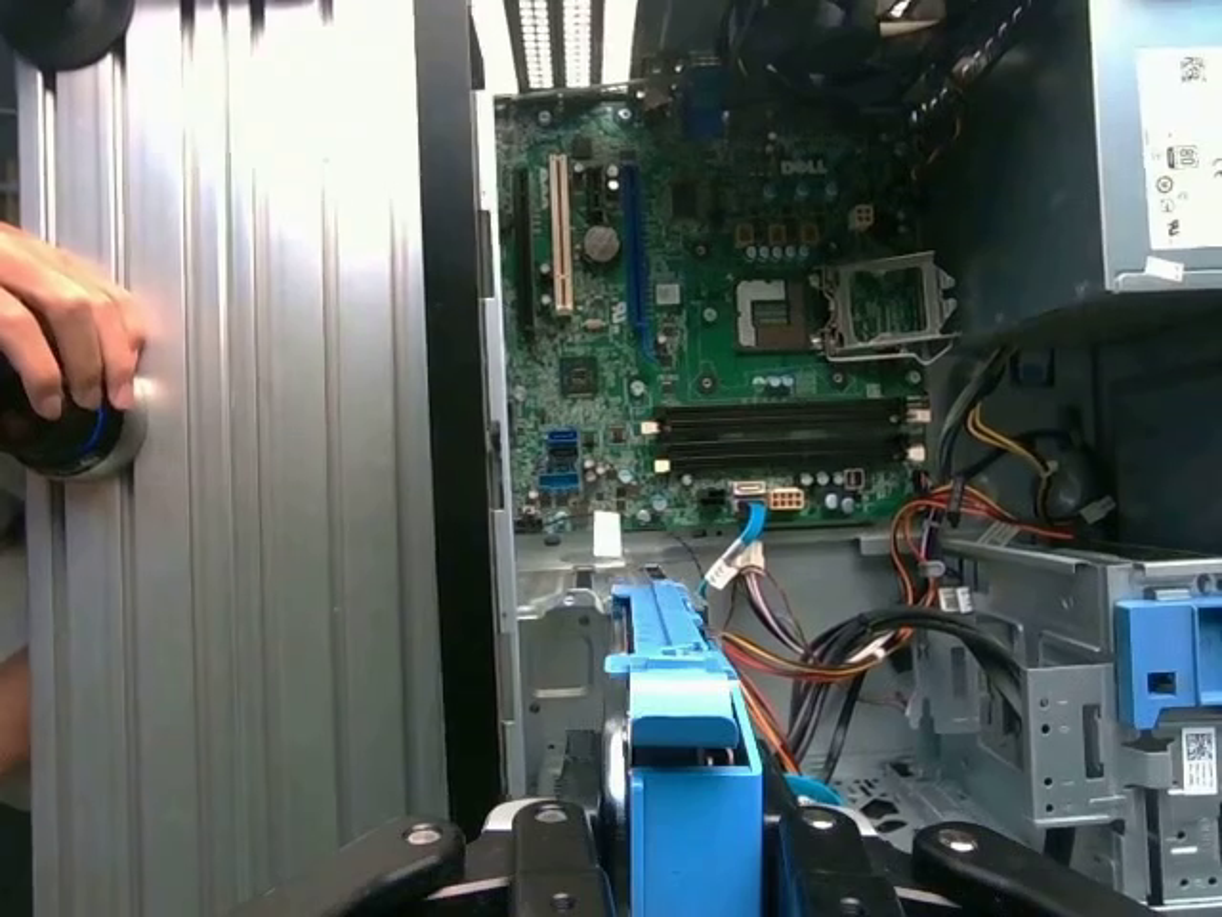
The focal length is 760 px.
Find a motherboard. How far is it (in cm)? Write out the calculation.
Location: (728, 306)
Opposite edges: (721, 107), (735, 519)
Size in pixels = sqrt((735 - 721)^2 + (519 - 107)^2) = 412 px
Actual size ≈ 23.2 cm
Depth = focal length * actual size / size in pixels = 760 * 23.2 / 412 = 42.8 cm
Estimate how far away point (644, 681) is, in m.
0.129
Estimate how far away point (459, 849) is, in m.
0.103
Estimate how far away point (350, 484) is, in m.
0.438
